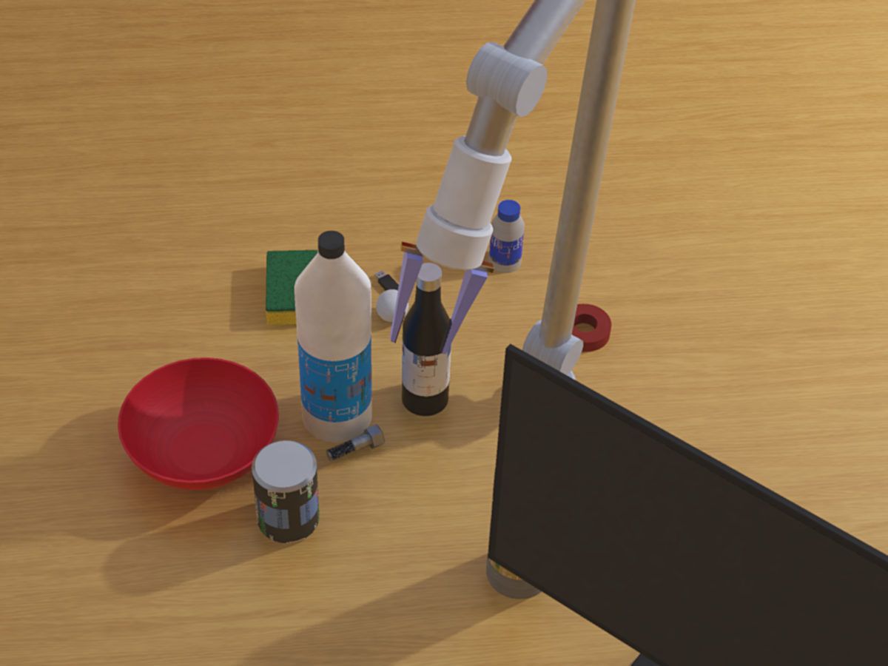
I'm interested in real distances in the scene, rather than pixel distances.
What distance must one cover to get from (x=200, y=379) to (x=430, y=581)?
0.40 m

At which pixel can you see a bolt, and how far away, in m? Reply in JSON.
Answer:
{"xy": [357, 443], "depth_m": 1.977}

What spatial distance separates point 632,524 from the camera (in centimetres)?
153.8

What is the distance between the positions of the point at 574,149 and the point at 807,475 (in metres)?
0.53

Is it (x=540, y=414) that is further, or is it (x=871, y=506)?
(x=871, y=506)

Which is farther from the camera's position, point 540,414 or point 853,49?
point 853,49

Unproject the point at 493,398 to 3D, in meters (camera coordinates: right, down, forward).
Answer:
(0.063, 0.083, 2.055)

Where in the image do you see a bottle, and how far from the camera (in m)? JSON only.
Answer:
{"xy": [507, 237], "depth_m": 2.152}

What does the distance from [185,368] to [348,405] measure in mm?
217

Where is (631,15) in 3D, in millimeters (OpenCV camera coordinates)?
(192, -325, 1648)

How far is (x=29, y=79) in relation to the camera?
2.45 meters

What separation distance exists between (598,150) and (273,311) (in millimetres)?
551

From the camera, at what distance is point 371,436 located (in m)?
1.98

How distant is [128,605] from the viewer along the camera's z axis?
1.84 metres

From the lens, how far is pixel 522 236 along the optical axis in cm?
216.9

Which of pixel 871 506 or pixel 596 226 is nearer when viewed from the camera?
pixel 871 506

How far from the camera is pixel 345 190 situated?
230.3 centimetres

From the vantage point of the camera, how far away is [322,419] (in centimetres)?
197.2

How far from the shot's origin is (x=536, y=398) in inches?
59.38
